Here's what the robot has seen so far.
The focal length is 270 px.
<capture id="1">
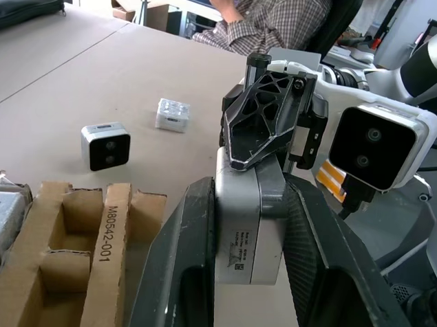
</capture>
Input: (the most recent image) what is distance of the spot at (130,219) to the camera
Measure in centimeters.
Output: The camera is 19.8cm from the spot at (130,219).
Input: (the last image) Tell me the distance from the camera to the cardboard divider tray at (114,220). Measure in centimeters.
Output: The cardboard divider tray at (114,220) sits about 17.9cm away.
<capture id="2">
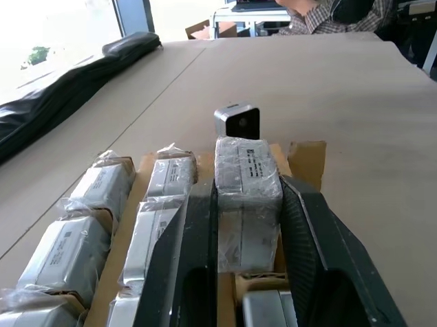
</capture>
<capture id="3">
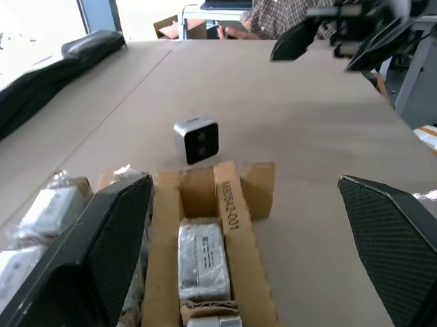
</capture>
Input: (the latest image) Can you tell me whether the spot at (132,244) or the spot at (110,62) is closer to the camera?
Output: Should be the spot at (132,244).
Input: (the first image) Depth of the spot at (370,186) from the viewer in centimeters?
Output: The camera is 16.0cm from the spot at (370,186).
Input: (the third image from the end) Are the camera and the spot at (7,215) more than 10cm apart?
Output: yes
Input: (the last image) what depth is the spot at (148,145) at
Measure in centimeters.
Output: 29.9cm.
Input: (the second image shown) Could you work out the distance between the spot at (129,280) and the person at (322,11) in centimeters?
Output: Somewhere around 91.3cm.
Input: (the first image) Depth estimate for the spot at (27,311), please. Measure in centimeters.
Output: Close to 13.4cm.
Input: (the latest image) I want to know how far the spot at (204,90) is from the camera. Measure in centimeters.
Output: About 41.9cm.
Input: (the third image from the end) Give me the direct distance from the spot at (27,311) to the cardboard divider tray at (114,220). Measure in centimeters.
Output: 6.4cm or so.
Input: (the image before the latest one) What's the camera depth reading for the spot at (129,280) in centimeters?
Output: It's about 10.7cm away.
